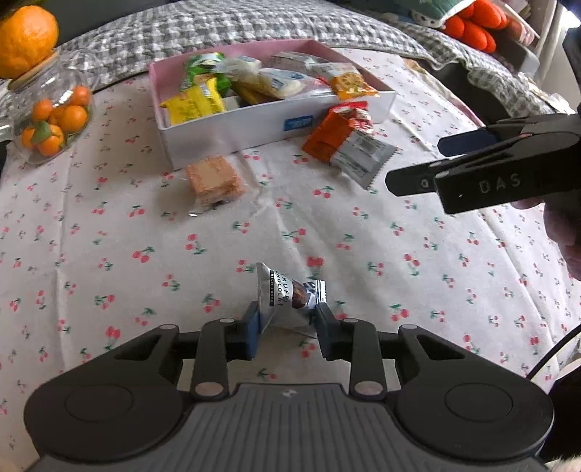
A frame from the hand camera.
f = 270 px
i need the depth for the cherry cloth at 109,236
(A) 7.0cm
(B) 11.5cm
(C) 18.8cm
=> (C) 18.8cm
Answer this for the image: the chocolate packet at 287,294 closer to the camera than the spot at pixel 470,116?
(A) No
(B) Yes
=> (B) Yes
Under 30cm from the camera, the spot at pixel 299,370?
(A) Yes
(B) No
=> (A) Yes
